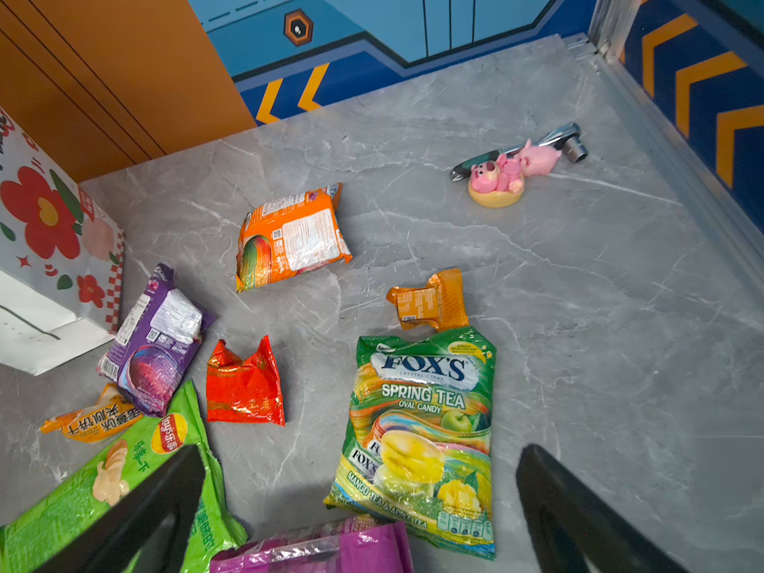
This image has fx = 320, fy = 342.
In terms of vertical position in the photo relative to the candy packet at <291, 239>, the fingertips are further down.
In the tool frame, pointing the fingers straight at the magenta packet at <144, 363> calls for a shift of 0.237 m to the left and 0.156 m down.
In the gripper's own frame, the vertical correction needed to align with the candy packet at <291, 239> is 0.047 m down.
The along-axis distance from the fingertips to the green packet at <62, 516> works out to 0.126 m.
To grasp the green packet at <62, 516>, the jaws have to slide left.
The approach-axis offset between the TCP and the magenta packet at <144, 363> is 0.224 m.
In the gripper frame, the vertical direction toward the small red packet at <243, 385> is down.
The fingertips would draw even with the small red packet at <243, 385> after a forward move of 0.182 m.
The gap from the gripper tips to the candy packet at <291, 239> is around 0.312 m.
